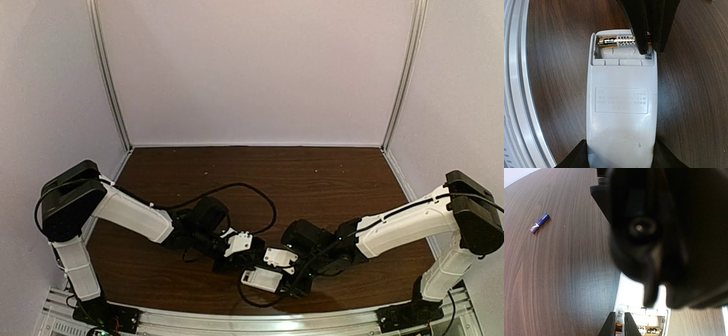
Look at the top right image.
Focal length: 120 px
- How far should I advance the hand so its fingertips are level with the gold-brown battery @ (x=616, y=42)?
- 3.4 centimetres.
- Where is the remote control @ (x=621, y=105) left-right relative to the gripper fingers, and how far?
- Right by 0.1 centimetres.
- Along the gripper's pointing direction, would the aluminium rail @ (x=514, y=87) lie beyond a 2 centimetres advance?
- Yes.
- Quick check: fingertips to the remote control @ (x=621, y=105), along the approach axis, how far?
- 0.8 centimetres.
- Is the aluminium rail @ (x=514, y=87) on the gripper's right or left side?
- Left.
